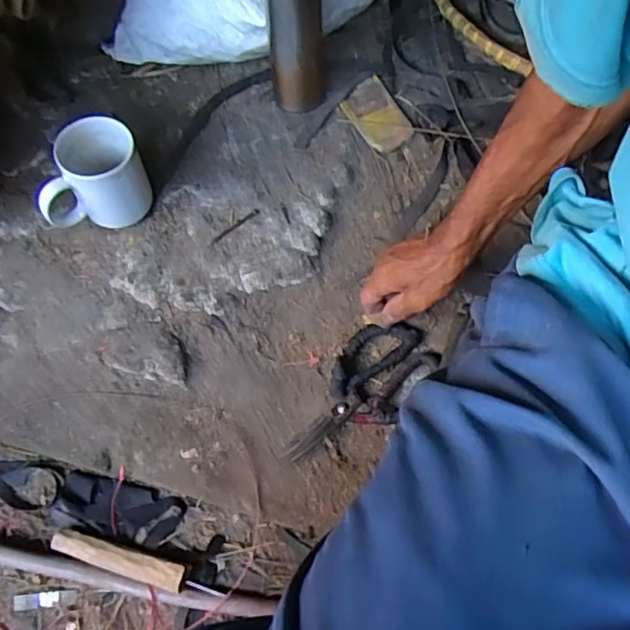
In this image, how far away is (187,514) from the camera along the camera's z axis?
63.3cm

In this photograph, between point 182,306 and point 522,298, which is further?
point 182,306

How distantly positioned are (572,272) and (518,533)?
17.2cm

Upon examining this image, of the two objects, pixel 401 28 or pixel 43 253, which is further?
pixel 401 28

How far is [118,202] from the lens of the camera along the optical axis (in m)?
0.606

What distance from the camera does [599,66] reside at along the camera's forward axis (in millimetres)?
271

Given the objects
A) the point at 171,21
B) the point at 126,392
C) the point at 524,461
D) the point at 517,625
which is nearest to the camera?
the point at 517,625

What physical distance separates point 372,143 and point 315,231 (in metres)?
0.147

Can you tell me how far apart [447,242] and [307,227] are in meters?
0.201

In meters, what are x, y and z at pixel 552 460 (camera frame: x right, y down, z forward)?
(0.107, 0.066, 0.262)

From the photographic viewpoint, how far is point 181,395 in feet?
2.035

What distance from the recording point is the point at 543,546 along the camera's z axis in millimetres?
242

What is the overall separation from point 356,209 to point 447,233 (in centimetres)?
19.9

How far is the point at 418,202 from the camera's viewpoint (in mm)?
705

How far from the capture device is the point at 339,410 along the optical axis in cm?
61.5

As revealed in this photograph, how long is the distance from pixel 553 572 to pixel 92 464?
514mm

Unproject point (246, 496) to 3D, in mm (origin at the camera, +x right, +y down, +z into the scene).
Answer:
(-70, 187, 601)

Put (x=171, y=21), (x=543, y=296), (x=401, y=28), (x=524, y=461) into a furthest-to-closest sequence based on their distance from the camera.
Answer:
(x=401, y=28) > (x=171, y=21) > (x=543, y=296) > (x=524, y=461)

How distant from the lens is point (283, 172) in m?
0.699

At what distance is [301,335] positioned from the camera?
0.654m

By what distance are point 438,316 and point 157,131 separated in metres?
0.397

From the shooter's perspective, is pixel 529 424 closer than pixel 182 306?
Yes

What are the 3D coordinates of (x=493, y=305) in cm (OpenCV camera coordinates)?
(10.2, -0.5, 33.3)
